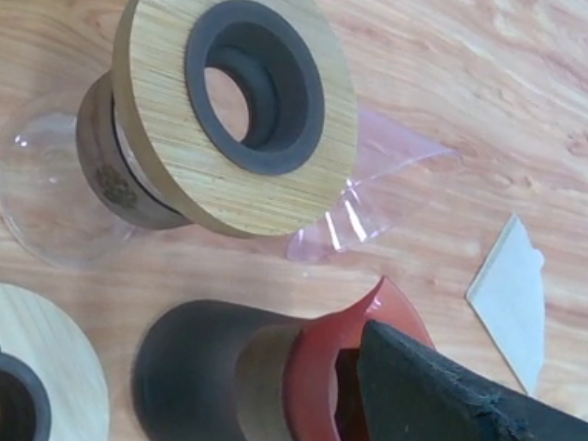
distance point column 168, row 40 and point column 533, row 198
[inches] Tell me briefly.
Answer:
My estimate is 20 inches.
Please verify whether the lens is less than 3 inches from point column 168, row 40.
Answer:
No.
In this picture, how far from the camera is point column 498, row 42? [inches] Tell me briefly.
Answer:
It's 26 inches away.
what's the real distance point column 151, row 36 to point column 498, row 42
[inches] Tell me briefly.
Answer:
Close to 20 inches.
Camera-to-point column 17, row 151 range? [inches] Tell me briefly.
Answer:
Maybe 12 inches.
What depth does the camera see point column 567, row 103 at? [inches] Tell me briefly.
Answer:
I'd estimate 29 inches.
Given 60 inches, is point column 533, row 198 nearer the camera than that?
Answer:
Yes.
